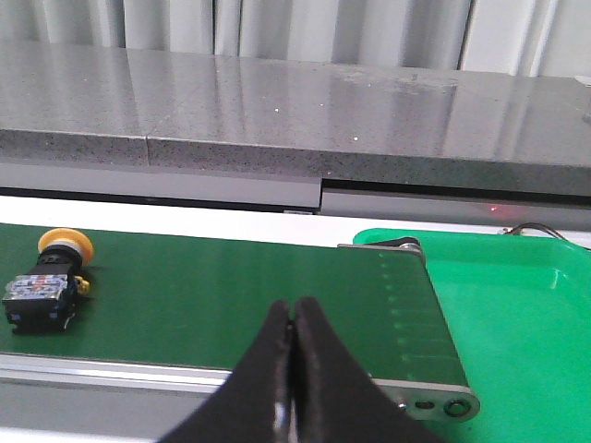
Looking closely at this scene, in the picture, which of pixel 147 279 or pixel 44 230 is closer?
pixel 147 279

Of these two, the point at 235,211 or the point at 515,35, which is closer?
the point at 235,211

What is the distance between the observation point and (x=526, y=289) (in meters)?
0.49

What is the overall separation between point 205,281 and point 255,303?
0.156 ft

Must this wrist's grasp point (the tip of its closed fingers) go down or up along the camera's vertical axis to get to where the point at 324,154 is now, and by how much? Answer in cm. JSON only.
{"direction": "up", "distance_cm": 10.1}

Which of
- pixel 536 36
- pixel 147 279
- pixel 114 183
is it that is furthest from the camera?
pixel 536 36

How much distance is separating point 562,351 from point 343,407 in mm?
421

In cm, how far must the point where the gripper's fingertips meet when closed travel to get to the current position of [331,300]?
23.3

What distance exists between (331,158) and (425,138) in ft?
0.47

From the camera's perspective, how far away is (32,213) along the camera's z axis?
579 millimetres

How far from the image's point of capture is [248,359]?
3.27 inches

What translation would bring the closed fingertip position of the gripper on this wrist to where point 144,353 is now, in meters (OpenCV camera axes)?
(-0.097, 0.058, 0.174)

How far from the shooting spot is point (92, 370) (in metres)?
0.29

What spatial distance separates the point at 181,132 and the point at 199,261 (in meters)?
0.26

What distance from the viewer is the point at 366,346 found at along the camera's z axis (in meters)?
0.30

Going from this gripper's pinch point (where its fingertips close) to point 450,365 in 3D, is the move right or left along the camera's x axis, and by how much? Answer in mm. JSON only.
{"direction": "right", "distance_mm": 98}

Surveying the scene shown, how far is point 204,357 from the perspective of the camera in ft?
0.95

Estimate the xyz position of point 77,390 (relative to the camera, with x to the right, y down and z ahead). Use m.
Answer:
(-0.139, 0.116, 0.296)

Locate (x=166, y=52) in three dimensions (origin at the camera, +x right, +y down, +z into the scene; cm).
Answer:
(-29.8, -37.7, 108.6)

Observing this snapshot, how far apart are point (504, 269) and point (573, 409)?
0.18 metres

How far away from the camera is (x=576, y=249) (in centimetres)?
49.6

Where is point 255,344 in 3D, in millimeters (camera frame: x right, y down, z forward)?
(-7, 26, 88)

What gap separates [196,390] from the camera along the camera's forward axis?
0.28 m

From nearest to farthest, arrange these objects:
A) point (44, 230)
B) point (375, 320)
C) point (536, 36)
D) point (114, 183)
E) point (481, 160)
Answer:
point (375, 320) → point (44, 230) → point (481, 160) → point (114, 183) → point (536, 36)

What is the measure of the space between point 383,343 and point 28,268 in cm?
27.9

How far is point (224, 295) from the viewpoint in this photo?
0.34 m

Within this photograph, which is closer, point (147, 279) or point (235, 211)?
point (147, 279)
